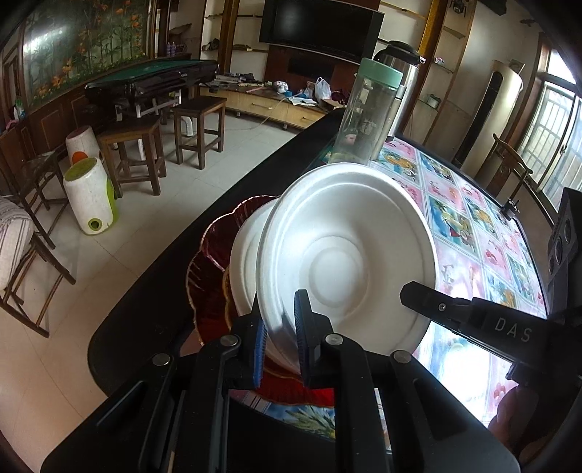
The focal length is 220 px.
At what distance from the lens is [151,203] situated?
1.25 m

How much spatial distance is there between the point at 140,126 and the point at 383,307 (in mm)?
1452

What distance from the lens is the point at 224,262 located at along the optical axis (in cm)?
18.9

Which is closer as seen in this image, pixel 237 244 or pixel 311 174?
pixel 311 174

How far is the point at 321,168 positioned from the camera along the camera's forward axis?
121 mm

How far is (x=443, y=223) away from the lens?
0.35 metres

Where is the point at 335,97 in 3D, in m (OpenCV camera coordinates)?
(0.591, -1.499, 2.002)

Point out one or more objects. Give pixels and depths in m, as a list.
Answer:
- top bowl (346, 255): 0.153 m
- red plate (215, 247): 0.186 m

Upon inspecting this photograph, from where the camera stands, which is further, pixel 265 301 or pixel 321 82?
pixel 321 82

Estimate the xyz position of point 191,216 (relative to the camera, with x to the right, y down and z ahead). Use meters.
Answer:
(-0.509, -0.129, 1.230)

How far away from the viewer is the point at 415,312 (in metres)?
0.13

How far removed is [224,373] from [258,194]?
0.830 ft

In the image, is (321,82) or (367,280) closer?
(367,280)

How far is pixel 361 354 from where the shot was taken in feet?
0.22

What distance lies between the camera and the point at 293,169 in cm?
34.7

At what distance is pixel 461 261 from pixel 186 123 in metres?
2.14

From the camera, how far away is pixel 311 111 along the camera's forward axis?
1959mm

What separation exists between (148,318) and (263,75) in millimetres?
2896
